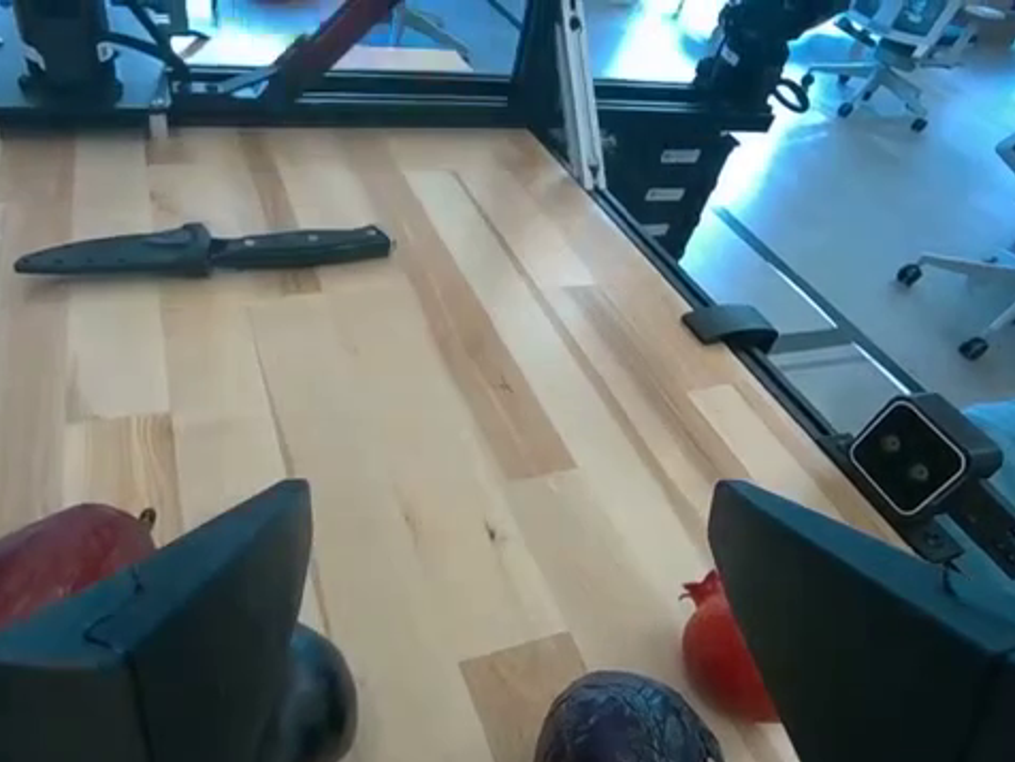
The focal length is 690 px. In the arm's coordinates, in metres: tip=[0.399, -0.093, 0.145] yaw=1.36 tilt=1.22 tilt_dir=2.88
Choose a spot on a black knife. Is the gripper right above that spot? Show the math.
Black knife: pixel (207, 252)
Where the gripper would land: below the picture
Offset right in the picture ≈ -0.139 m
Offset up in the picture ≈ 0.278 m
Picture right, in the arm's axes = (cos(yaw), sin(yaw)) = (cos(1.36), sin(1.36)) = (0.209, 0.978)
Picture up, in the arm's axes = (-sin(yaw), cos(yaw)) = (-0.978, 0.209)
Move = offset right × picture right + offset up × picture up = -0.139 × (0.209, 0.978) + 0.278 × (-0.978, 0.209) = (-0.301, -0.078) m
Target = tip + move = (0.399, -0.093) + (-0.301, -0.078) = (0.098, -0.171) m
Length of the move = √((-0.301)² + (-0.078)²) = 0.311 m
Lined up (within 0.02 m)? 0.311 ≥ 0.02, so no
